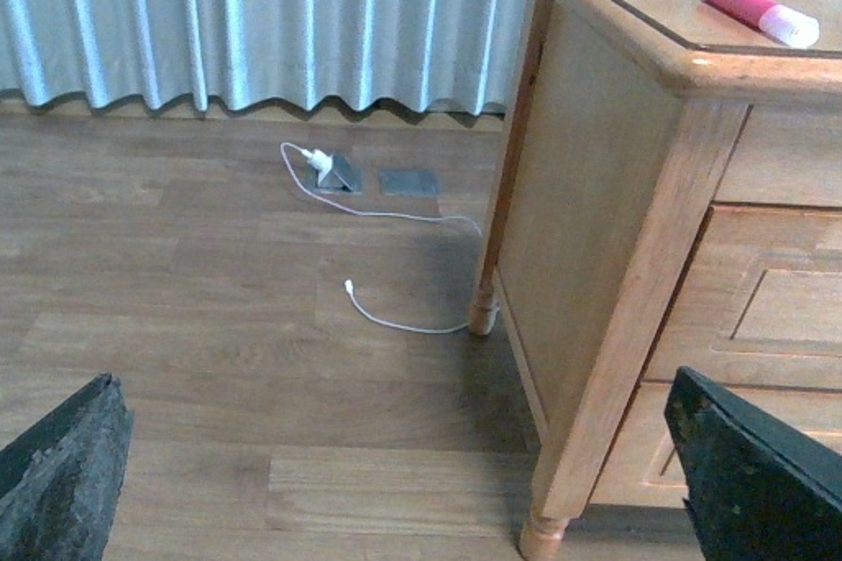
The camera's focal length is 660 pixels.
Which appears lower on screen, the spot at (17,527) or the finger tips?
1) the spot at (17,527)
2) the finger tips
1) the spot at (17,527)

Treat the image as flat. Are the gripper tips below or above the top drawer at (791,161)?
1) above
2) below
2) below

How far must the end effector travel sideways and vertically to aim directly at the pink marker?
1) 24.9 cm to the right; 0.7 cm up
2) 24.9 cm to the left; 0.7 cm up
1) 24.9 cm to the right; 0.7 cm up

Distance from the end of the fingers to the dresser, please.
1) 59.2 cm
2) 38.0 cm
2) 38.0 cm

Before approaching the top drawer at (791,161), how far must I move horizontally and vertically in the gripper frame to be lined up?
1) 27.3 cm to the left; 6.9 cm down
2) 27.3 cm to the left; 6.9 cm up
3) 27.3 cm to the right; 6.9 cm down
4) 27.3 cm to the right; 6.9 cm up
3) 27.3 cm to the right; 6.9 cm down

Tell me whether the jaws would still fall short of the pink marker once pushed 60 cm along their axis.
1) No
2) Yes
1) No

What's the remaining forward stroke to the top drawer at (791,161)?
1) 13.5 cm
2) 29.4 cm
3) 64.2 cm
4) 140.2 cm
2) 29.4 cm

